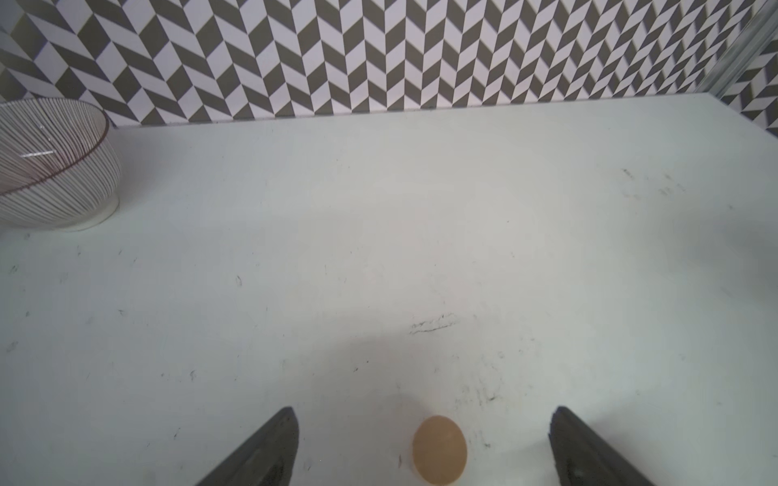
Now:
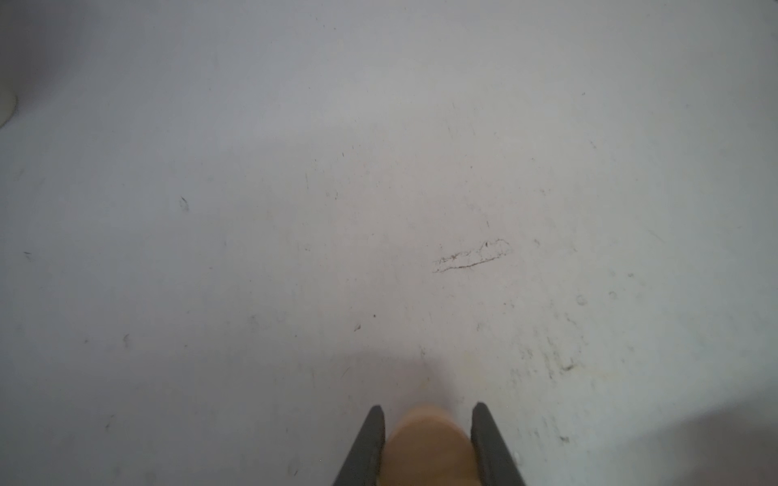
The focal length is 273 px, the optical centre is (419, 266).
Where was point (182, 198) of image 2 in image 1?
[237, 275]
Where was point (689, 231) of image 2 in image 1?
[568, 312]
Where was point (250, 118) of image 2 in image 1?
[287, 222]
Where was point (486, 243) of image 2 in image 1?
[442, 315]
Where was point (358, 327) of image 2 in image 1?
[356, 369]
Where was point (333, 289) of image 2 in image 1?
[340, 343]
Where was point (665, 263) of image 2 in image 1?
[553, 332]
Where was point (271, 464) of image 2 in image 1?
[292, 463]
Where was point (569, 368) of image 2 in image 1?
[492, 399]
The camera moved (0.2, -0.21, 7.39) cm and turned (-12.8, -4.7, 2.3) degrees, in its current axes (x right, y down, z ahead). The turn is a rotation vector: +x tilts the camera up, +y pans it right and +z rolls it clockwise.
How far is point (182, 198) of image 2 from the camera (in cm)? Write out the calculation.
Match in image 1: (237, 275)
Lens distortion: small
With the camera's turn undone = (237, 275) rotated by (12.8, 4.7, -2.3) degrees = (265, 221)
Shift in x = 265 - 182 = 83 px
Pixels from centre = 265 - 419 = -154 px
Depth = (focal length * move right - pixels from centre * move ahead) / shift = (273 * 0.2 - (-154) * 7.39) / 83 = (54.6 - (-1138.06)) / 83 = 1192.66 / 83 = 14.4 cm
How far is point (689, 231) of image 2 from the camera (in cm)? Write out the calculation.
Match in image 1: (568, 312)
Lens distortion: small
With the camera's turn undone = (568, 312) rotated by (12.8, 4.7, -2.3) degrees = (597, 245)
Shift in x = 597 - 689 = -92 px
Pixels from centre = 597 - 419 = 178 px
Depth = (focal length * move right - pixels from centre * move ahead) / shift = (273 * 0.2 - 178 * 7.39) / (-92) = (54.6 - 1315.42) / (-92) = -1260.82 / (-92) = 13.7 cm
